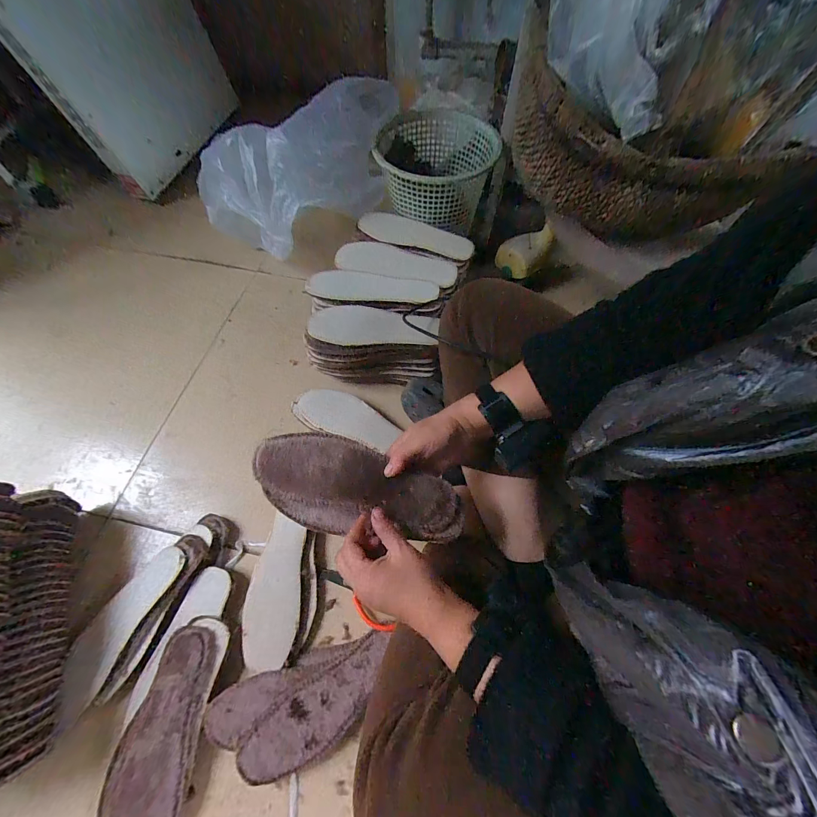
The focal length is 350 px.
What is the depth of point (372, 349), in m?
0.604
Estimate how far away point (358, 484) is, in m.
0.396
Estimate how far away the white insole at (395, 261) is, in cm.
67.4
